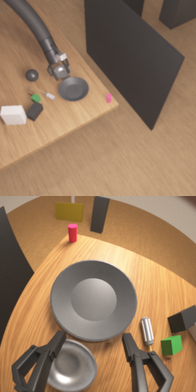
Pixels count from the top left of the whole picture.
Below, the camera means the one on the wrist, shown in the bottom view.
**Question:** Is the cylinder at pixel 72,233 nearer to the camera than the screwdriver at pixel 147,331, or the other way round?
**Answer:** screwdriver

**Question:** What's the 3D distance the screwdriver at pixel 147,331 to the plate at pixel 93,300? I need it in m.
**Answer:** 0.116

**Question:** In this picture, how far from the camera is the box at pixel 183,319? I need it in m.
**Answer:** 0.146

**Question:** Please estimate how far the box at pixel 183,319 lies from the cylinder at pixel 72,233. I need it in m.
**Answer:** 0.321

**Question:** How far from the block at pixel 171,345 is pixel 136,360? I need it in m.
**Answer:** 0.136

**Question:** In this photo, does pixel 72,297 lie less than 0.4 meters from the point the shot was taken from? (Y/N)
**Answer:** Y

